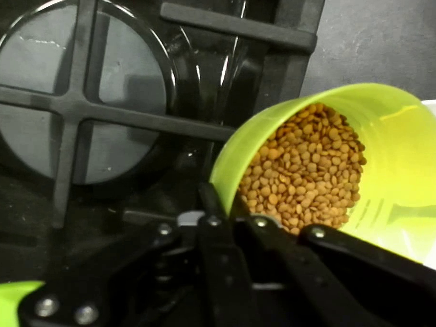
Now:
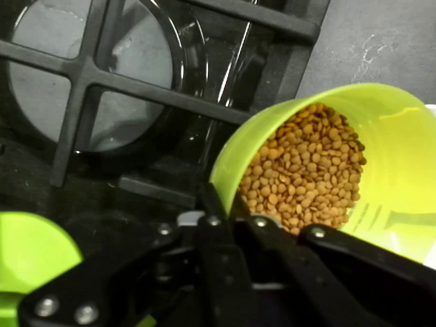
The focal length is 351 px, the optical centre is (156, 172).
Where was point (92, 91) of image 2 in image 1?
[85, 124]
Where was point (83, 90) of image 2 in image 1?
[76, 125]
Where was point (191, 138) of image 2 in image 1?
[189, 155]
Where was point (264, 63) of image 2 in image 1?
[260, 73]
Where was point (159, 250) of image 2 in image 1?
on the gripper
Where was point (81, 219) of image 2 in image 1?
[84, 248]
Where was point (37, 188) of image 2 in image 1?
[35, 221]
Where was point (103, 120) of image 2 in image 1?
[98, 149]
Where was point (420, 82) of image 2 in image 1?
[413, 71]
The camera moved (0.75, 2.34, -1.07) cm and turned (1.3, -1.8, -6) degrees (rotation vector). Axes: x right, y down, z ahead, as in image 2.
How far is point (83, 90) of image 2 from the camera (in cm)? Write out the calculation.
Same point in image 1: (76, 125)
Lens distortion: small
Without the rotation = (76, 125) rotated by (-1.3, 1.8, 6) degrees = (93, 126)
Parallax in y = 126 - 90 = 36 px
Pixels from centre = 126 - 172 = -46 px
Depth = (focal length * move down - pixels from centre * move ahead) / parallax = (351 * 2.34 - (-46) * (-1.07)) / 36 = (821.34 - 49.22) / 36 = 772.12 / 36 = 21.4 cm
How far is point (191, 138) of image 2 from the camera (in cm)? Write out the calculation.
Same point in image 1: (189, 155)
Lens distortion: small
Without the rotation = (189, 155) rotated by (-1.3, 1.8, 6) degrees = (201, 167)
Parallax in y = 167 - 138 = 29 px
Pixels from centre = 167 - 172 = -5 px
Depth = (focal length * move down - pixels from centre * move ahead) / parallax = (351 * 2.34 - (-5) * (-1.07)) / 29 = (821.34 - 5.35) / 29 = 815.99 / 29 = 28.1 cm
